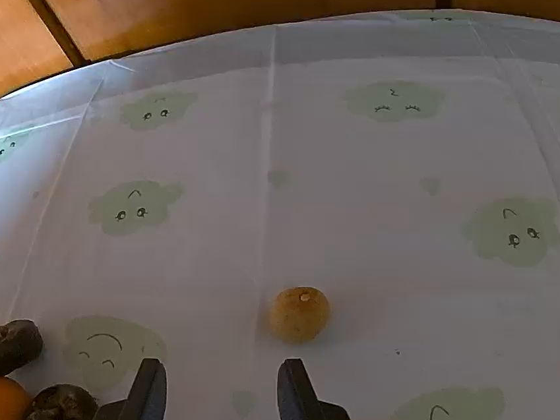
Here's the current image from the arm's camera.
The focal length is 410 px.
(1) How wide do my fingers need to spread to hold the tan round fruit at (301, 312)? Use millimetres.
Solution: roughly 28 millimetres
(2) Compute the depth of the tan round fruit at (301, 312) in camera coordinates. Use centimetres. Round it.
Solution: Roughly 18 centimetres.
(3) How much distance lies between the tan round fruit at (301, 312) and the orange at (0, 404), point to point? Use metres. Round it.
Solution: Roughly 0.16 metres in a straight line.
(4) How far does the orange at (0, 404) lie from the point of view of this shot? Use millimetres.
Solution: Its depth is about 185 millimetres.
